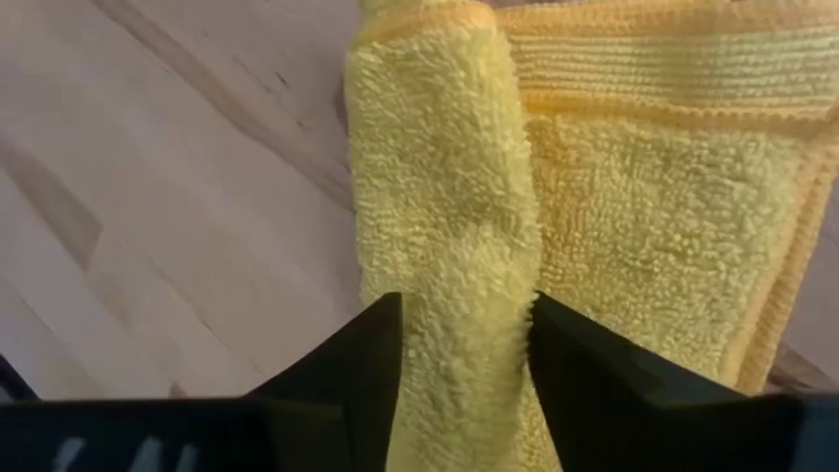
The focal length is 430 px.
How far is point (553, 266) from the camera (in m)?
0.11
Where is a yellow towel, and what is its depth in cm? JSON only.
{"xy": [452, 281], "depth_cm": 10.0}
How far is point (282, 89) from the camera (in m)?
0.14
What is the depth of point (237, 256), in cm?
16.5
